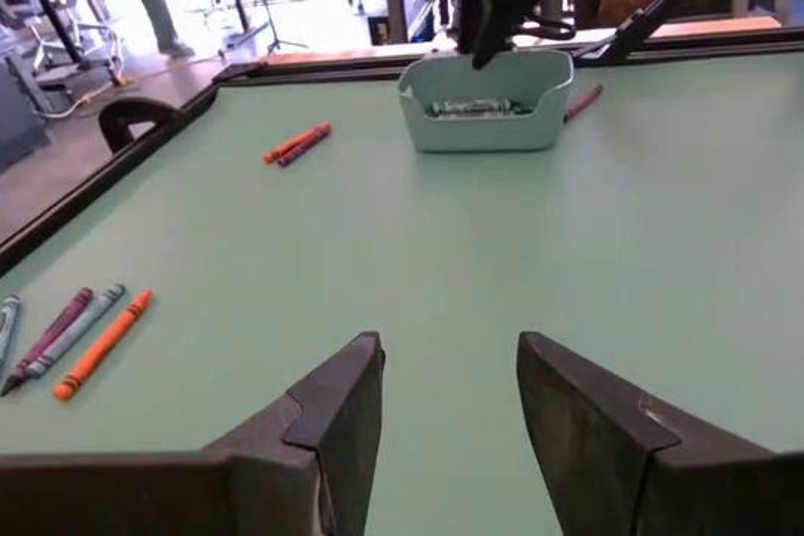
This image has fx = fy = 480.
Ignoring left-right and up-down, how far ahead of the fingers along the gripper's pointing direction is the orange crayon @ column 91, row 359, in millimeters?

151 mm

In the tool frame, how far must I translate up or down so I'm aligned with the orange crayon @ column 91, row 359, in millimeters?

89 mm down

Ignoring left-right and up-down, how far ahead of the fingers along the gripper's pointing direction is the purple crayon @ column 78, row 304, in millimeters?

200 mm

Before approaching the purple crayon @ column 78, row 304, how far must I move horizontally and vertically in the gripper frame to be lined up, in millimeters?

232 mm to the left, 75 mm down

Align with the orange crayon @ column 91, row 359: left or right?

left

